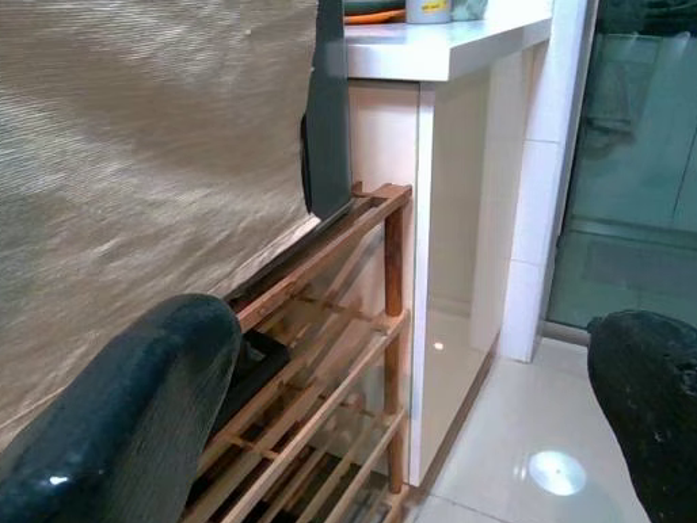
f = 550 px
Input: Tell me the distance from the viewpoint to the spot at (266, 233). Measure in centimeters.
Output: 44.7 cm.
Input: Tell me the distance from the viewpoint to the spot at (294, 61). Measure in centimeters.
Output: 42.3 cm.
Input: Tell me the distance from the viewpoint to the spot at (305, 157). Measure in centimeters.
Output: 48.6 cm.
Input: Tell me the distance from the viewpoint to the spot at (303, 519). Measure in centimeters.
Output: 68.7 cm.
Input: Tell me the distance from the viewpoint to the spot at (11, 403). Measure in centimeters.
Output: 28.7 cm.
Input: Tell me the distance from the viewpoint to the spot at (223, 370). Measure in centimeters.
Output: 9.8 cm.
